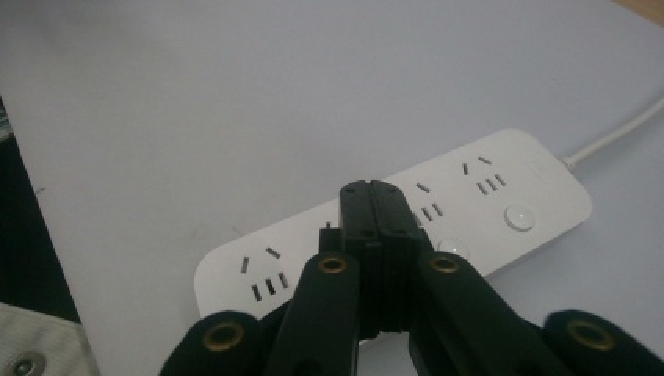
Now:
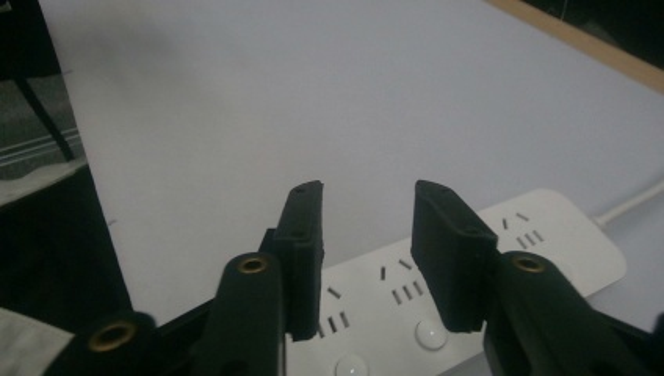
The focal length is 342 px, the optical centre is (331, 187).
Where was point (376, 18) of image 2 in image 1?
out of view
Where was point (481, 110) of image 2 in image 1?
[452, 46]
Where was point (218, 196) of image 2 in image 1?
[158, 155]
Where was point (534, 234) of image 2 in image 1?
[496, 178]
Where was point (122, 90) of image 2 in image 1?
[48, 40]
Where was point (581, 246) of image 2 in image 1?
[546, 189]
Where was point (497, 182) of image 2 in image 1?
[465, 125]
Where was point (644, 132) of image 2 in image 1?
[628, 63]
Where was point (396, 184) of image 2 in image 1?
[355, 131]
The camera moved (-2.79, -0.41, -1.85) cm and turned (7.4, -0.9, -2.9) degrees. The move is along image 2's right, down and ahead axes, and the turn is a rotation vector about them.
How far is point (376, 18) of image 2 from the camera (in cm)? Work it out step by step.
Match in image 1: out of view, so can't triangulate
Depth by eye ≈ 42.5 cm
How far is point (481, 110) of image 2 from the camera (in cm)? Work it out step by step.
Match in image 1: (452, 46)
Lens distortion: small
Corrected for the turn = (452, 46) rotated by (-7.4, 0.9, 2.9) degrees = (459, 101)
Shift in x = 459 - 481 = -22 px
Pixels from centre = 459 - 331 = 128 px
Depth = (focal length · move right - pixels from centre · move ahead) / shift = (342 · (-2.79) - 128 · (-1.85)) / (-22) = (-954.18 - (-236.8)) / (-22) = -717.38 / (-22) = 32.6 cm
